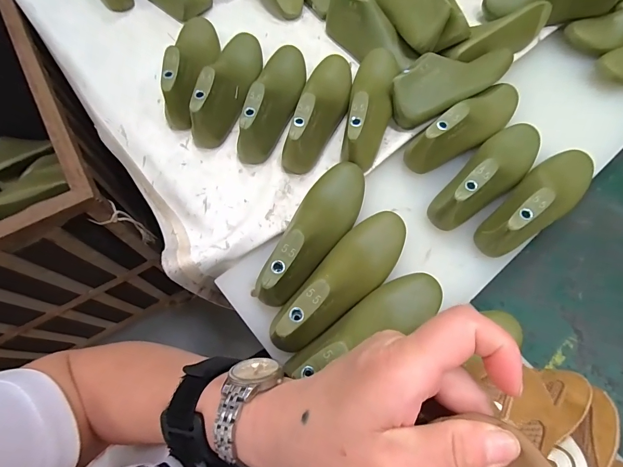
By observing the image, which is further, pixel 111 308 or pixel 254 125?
pixel 111 308

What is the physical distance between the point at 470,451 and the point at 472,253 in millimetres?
389

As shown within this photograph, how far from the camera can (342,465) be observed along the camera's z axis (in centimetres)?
13.2

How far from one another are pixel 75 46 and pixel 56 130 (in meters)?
0.173

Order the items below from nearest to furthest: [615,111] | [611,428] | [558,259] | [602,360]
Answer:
[611,428] → [602,360] → [558,259] → [615,111]

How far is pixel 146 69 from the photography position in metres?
0.588

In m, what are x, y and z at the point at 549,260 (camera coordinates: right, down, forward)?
(0.369, 0.041, 0.521)

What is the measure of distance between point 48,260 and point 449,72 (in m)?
0.728

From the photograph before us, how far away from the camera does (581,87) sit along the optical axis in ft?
1.940

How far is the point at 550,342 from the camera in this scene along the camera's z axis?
0.478m

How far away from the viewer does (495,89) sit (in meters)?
0.537

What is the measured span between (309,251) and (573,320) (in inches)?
16.02

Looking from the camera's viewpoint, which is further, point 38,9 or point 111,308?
point 111,308

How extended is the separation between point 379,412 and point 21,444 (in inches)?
7.48

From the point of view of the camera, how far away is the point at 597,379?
0.461m

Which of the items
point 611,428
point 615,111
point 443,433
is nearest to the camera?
point 443,433

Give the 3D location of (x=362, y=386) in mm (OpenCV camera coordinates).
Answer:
(21, 62, 136)

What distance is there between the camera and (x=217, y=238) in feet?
1.570

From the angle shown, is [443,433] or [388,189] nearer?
[443,433]

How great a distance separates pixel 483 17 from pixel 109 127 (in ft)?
2.354

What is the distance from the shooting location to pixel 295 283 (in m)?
0.415

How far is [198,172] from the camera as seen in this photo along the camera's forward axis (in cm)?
51.9

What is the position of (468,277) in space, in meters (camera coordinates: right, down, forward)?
(0.217, 0.061, 0.466)
